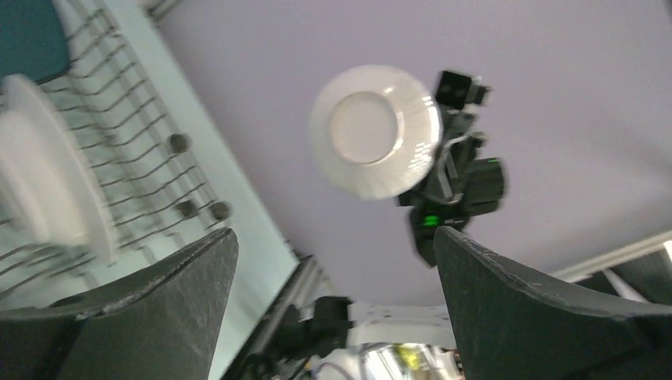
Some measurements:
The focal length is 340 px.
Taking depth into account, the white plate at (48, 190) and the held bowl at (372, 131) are 25.3 cm apart.
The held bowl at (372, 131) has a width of 10.3 cm.
